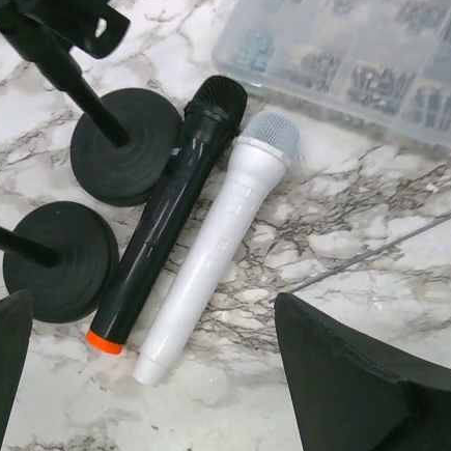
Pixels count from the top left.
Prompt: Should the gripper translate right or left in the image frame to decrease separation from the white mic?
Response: Right

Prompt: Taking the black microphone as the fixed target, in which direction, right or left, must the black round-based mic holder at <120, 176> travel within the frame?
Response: Right

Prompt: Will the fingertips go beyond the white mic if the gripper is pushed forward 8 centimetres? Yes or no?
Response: No

